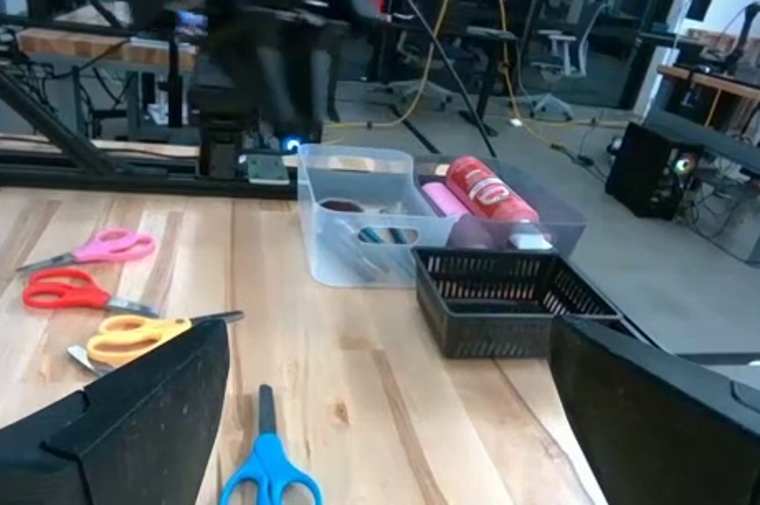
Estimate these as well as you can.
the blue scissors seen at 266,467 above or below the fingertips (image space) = below
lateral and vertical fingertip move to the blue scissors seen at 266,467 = left 2.4 inches, down 6.8 inches
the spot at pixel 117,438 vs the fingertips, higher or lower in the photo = lower
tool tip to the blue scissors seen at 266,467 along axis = 6.2 inches
